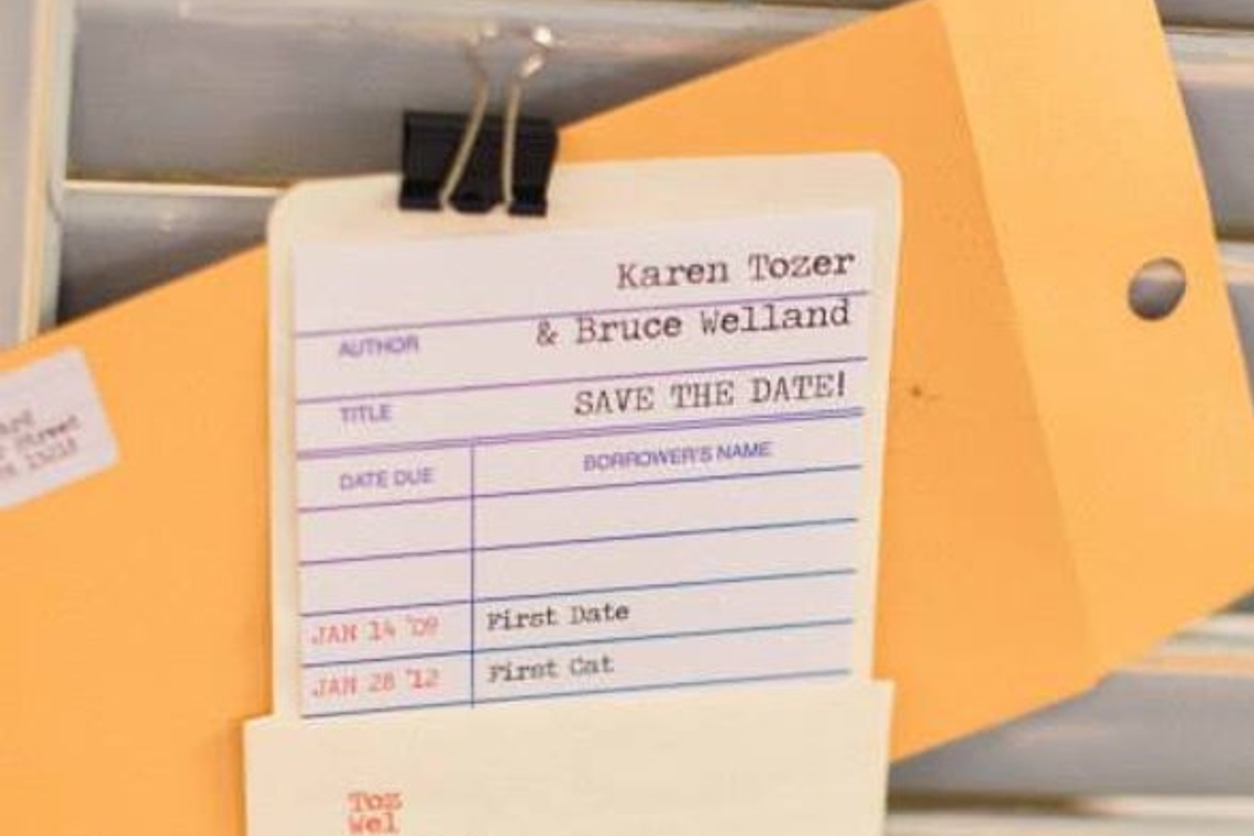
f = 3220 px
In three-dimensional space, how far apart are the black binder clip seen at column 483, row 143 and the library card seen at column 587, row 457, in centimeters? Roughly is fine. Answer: roughly 4 cm
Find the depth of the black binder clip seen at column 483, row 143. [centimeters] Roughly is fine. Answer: Depth: 41 cm.
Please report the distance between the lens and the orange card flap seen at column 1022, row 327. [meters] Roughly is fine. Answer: Somewhere near 0.42 m.
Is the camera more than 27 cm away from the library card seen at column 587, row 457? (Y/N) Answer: Y
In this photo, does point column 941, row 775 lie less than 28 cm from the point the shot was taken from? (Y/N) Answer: N
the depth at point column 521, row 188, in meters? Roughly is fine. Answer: Roughly 0.41 m from the viewpoint.
